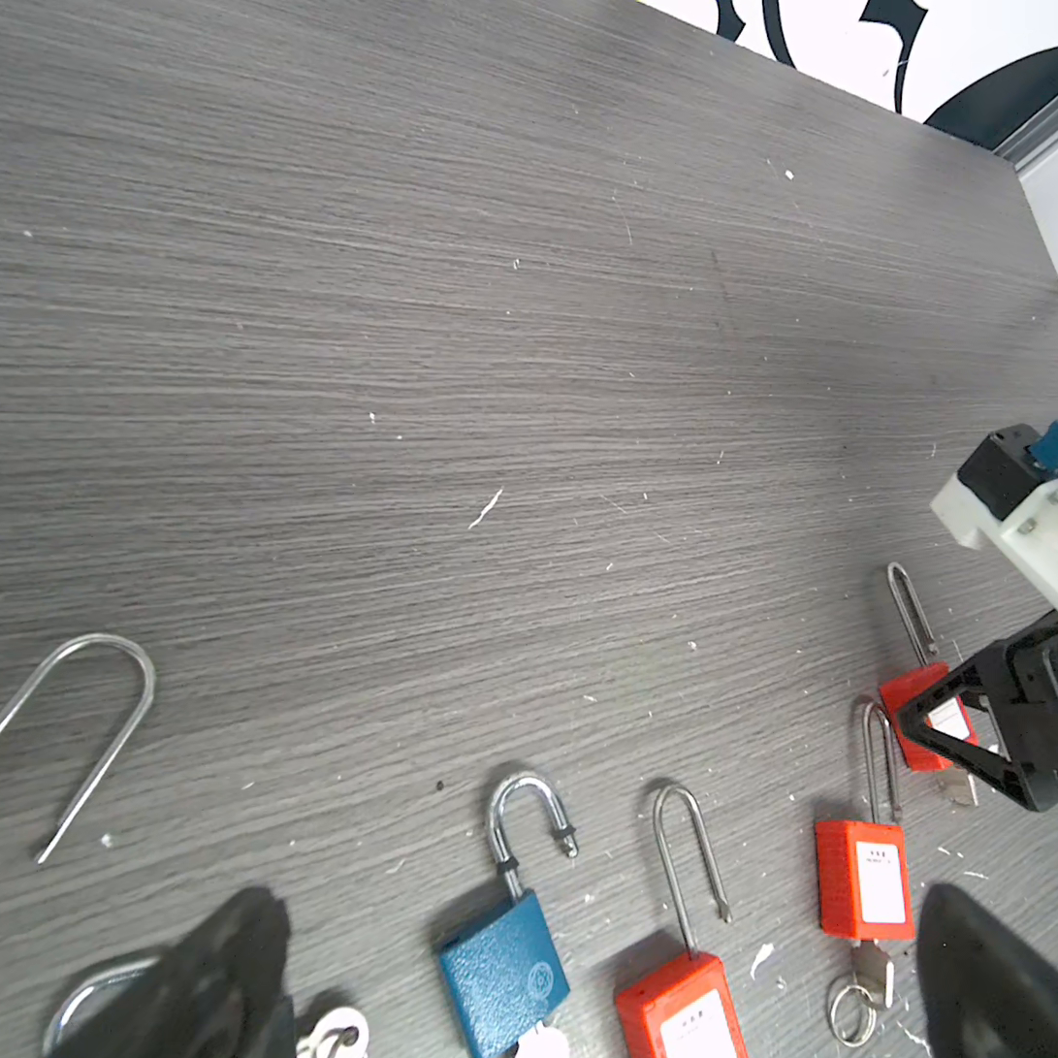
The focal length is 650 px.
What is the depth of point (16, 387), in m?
0.207
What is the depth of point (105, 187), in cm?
23.9
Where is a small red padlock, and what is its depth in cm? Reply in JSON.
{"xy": [868, 911], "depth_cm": 28.7}
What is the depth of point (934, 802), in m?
0.358
